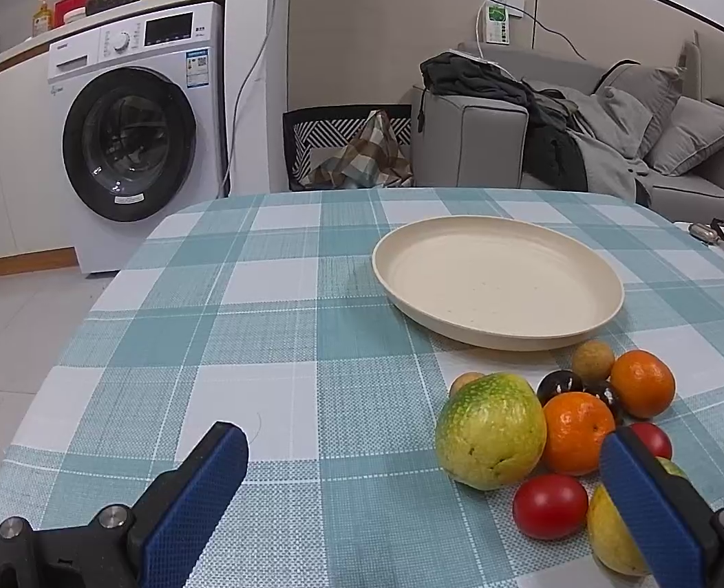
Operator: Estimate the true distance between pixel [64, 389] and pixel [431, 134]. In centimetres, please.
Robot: About 126.3 centimetres.
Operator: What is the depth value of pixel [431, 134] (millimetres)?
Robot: About 1275 millimetres.
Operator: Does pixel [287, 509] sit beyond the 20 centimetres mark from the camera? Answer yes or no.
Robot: No.
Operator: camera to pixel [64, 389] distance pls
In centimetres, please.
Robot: About 22.9 centimetres.
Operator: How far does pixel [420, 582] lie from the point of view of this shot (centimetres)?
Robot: About 13.6 centimetres.
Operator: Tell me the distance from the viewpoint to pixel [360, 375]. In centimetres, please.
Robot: About 24.7 centimetres.
